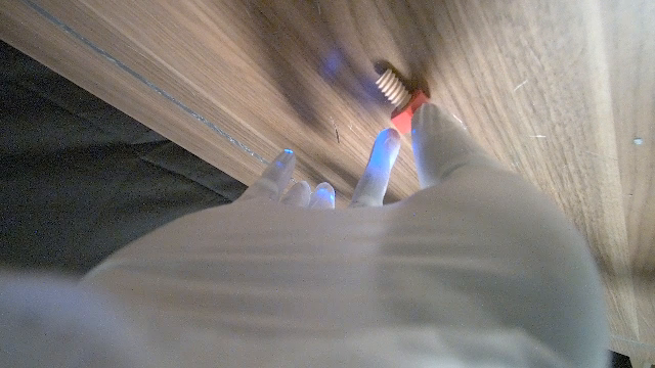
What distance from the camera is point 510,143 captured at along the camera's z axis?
149mm

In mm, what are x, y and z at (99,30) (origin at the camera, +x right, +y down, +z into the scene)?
(-232, -150, 228)

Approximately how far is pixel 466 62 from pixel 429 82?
2.1 centimetres

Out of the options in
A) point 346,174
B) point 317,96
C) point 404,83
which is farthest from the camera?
point 346,174

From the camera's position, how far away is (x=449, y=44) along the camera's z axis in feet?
0.367

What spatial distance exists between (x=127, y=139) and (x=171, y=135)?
9.6cm

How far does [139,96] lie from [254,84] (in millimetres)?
272

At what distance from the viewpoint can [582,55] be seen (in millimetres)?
96

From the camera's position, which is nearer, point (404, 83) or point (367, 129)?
point (404, 83)

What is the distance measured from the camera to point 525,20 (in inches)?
3.66

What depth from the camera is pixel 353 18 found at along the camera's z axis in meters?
0.119

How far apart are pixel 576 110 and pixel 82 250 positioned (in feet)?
2.248

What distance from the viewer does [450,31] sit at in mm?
107

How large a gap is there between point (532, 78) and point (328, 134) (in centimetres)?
15.5

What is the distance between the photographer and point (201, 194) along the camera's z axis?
0.550m

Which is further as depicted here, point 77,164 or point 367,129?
point 77,164

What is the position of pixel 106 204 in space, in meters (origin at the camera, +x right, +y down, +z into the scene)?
(-0.446, 0.025, 0.451)

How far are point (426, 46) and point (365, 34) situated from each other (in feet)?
0.107

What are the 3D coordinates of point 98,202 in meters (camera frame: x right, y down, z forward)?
(-0.456, 0.021, 0.445)

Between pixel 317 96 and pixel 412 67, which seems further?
pixel 317 96

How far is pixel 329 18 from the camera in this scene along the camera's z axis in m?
0.124

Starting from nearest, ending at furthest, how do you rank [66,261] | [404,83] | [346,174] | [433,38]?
[433,38] → [404,83] → [346,174] → [66,261]

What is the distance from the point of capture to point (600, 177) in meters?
0.145
